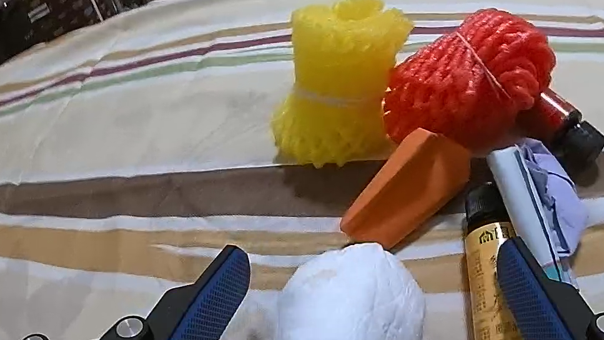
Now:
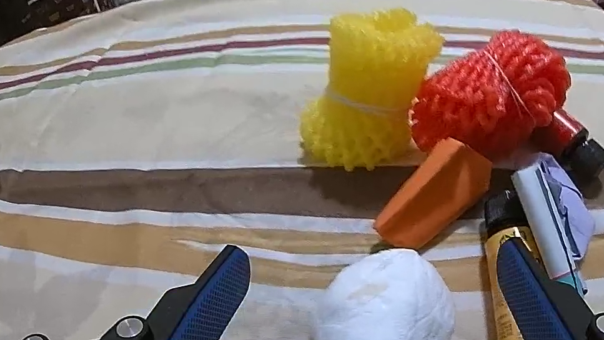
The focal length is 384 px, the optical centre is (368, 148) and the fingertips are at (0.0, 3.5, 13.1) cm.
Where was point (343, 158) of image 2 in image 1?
[311, 155]
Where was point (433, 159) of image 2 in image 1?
[402, 150]
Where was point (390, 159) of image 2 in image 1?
[362, 153]
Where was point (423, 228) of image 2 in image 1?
[395, 225]
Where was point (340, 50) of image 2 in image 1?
[301, 43]
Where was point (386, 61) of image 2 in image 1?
[346, 51]
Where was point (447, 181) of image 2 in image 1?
[419, 174]
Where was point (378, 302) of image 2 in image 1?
[337, 300]
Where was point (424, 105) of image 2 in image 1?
[394, 94]
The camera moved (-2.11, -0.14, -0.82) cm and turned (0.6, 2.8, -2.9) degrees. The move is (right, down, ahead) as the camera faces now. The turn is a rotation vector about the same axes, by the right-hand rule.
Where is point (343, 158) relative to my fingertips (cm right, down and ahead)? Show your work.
Match in image 1: (311, 155)
Lens distortion: small
Without the rotation = (311, 155) rotated by (-0.6, -2.8, 2.9) degrees = (291, 156)
Parallax in x = 291 - 343 = -52 px
Pixels from centre = 291 - 368 = -77 px
Depth = (focal length * move right - pixels from centre * move ahead) / parallax = (384 * (-2.11) - (-77) * (-0.82)) / (-52) = (-810.24 - 63.14) / (-52) = -873.38 / (-52) = 16.8 cm
Right of the camera = (x - centre x) * depth / focal length = (343 - 368) * 16.8 / 384 = -1.1 cm
Down from the camera = (y - centre y) * depth / focal length = (158 - 148) * 16.8 / 384 = 0.4 cm
From the fingertips = (right, down, depth) - fingertips = (-1.1, 0.4, 16.8) - (0.0, 3.5, 13.1) = (-1.1, -3.1, 3.7) cm
Is that point where the fingertips would close? no
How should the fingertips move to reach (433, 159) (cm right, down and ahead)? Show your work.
Match in image 1: (402, 150)
Lens distortion: small
Without the rotation = (402, 150) rotated by (-0.6, -2.8, 2.9) degrees = (383, 155)
Parallax in x = 383 - 433 = -50 px
Pixels from centre = 383 - 368 = 15 px
Depth = (focal length * move right - pixels from centre * move ahead) / parallax = (384 * (-2.11) - 15 * (-0.82)) / (-50) = (-810.24 - (-12.3)) / (-50) = -797.94 / (-50) = 16.0 cm
Right of the camera = (x - centre x) * depth / focal length = (433 - 368) * 16.0 / 384 = 2.7 cm
Down from the camera = (y - centre y) * depth / focal length = (159 - 148) * 16.0 / 384 = 0.5 cm
From the fingertips = (right, down, depth) - fingertips = (2.7, 0.5, 16.0) - (0.0, 3.5, 13.1) = (2.7, -3.0, 2.9) cm
Is that point where the fingertips would close? no
